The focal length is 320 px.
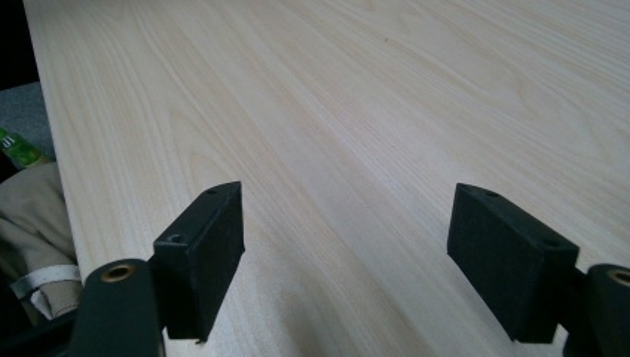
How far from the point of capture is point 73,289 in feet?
0.73

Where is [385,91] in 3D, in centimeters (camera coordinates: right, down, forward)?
(4.3, -5.2, 19.5)

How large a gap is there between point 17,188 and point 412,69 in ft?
1.10

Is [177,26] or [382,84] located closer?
[382,84]

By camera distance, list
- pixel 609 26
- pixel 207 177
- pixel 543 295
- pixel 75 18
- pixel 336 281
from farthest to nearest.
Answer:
pixel 75 18, pixel 609 26, pixel 207 177, pixel 336 281, pixel 543 295

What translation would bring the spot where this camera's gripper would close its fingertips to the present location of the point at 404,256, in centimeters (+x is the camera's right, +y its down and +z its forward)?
(2.9, 2.6, 2.3)

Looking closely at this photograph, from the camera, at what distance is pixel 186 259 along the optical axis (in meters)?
0.07

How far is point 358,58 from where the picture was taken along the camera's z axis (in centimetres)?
21.5

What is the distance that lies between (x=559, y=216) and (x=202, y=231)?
0.489 feet

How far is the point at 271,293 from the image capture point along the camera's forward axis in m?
0.13

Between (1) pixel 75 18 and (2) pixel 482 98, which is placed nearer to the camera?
(2) pixel 482 98

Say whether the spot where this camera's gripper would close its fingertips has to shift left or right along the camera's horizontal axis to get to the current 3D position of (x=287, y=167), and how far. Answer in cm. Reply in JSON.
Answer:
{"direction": "left", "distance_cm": 2.3}

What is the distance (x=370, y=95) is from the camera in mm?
194

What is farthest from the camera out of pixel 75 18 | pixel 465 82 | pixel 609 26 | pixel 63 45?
pixel 75 18

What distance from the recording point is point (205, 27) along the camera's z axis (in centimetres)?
25.4

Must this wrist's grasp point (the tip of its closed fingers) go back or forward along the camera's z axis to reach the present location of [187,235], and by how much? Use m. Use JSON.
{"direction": "back", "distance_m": 0.044}

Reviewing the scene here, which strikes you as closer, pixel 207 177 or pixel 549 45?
pixel 207 177

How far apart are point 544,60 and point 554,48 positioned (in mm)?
15

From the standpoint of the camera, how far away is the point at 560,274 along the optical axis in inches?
2.57

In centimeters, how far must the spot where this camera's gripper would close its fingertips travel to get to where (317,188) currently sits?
4.7

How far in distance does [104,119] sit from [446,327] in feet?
0.72

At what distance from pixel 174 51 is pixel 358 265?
20.6 cm

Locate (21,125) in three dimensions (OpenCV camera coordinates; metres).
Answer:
(-1.008, -0.181, 1.104)

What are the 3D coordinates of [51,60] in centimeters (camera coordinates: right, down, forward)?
(-20.1, -9.0, 24.5)

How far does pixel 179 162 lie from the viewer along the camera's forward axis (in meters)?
0.17

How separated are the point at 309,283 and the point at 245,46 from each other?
0.18m

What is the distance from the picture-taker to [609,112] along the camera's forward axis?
0.17 m
